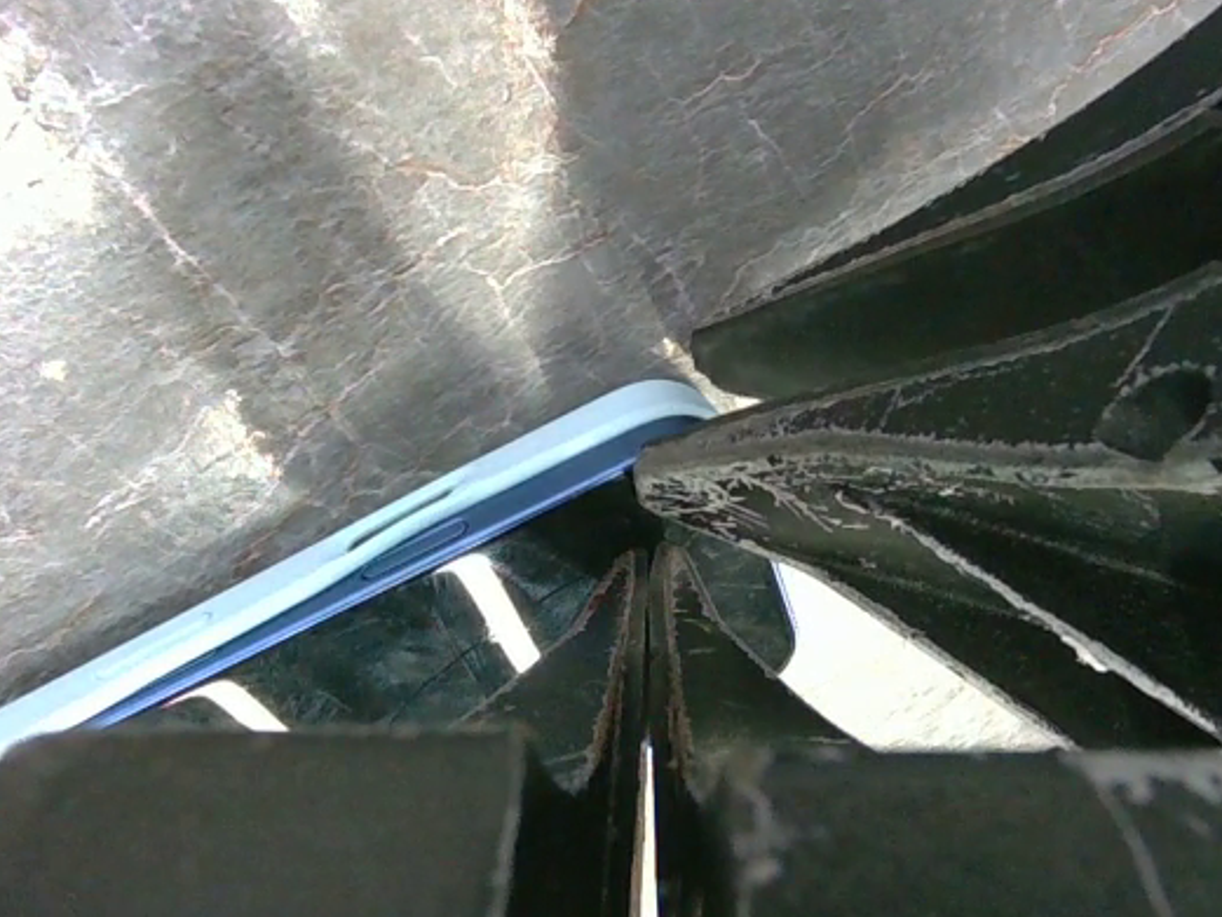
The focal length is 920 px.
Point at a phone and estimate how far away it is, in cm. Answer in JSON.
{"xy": [589, 446], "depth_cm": 14.4}
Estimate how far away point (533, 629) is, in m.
0.153
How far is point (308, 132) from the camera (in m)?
0.115
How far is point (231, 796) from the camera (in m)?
0.033
